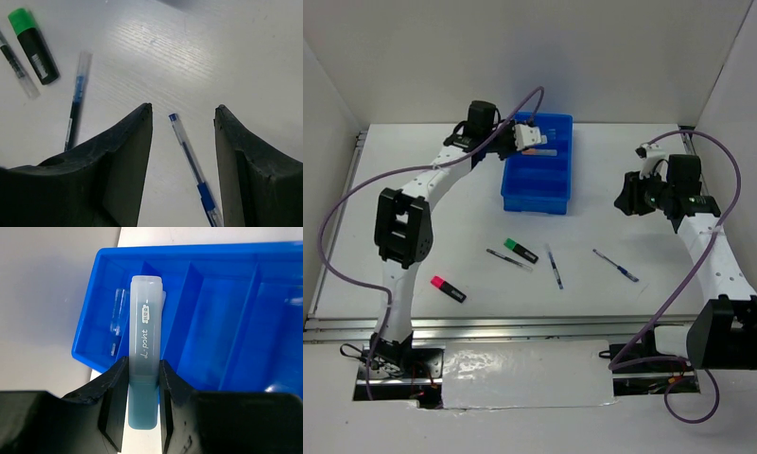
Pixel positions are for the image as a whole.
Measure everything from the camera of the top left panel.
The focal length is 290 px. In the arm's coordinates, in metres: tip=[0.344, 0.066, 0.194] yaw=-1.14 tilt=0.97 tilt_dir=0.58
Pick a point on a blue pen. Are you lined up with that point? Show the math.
Blue pen: pixel (196, 173)
Where the gripper would land if lowered vertically: (223, 103)
Error right in the image ≈ -0.031 m
Error up in the image ≈ -0.080 m
Image right, in the arm's axes = (cos(yaw), sin(yaw)) = (cos(-1.14), sin(-1.14)) = (0.418, -0.909)
Image up, in the arm's axes = (-sin(yaw), cos(yaw)) = (0.909, 0.418)
Move = error right · image right + error up · image up = -0.031 · (0.418, -0.909) + (-0.080) · (0.909, 0.418) = (-0.086, -0.005) m
Target = tip + move = (0.344, 0.066) + (-0.086, -0.005) = (0.258, 0.061) m
Length of the move = √((-0.086)² + (-0.005)²) = 0.086 m
Lined up (within 0.02 m)? 0.086 ≥ 0.02, so no
